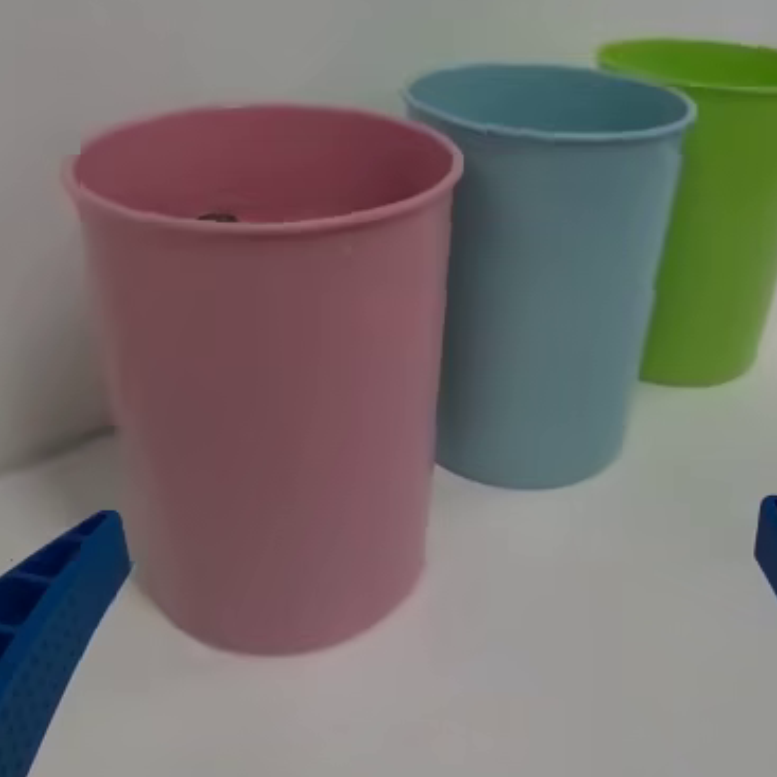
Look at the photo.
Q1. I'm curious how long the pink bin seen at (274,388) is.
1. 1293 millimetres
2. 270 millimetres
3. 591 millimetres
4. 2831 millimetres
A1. 2

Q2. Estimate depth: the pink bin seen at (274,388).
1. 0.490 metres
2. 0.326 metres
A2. 2

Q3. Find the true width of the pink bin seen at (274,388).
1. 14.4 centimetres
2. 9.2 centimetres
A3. 1

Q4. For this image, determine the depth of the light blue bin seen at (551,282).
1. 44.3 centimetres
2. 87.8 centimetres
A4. 1

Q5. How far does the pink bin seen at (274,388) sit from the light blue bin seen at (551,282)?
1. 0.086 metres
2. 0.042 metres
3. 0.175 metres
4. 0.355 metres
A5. 3

